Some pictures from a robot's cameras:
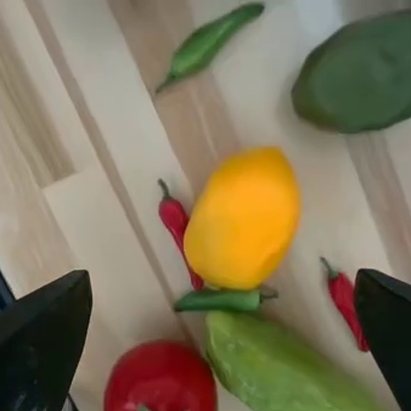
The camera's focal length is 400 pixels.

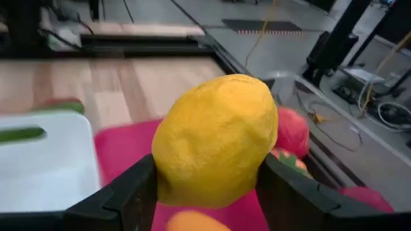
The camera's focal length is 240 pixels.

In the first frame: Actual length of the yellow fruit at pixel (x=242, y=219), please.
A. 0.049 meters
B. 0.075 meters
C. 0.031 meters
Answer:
B.
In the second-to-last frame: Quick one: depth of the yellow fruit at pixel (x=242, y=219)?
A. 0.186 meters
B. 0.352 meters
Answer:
A.
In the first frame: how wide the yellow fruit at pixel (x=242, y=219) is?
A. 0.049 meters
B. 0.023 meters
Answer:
A.
